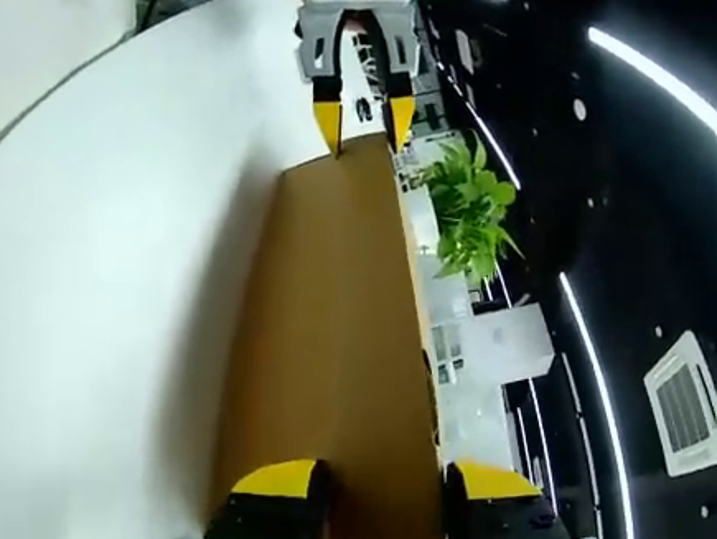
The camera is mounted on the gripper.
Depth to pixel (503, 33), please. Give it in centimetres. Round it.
349 cm
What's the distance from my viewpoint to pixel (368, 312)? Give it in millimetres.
151 mm
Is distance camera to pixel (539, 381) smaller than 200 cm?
No
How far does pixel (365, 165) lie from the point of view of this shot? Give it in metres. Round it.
0.24 m
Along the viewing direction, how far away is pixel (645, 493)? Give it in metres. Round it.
1.93 m
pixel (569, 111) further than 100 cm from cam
Yes
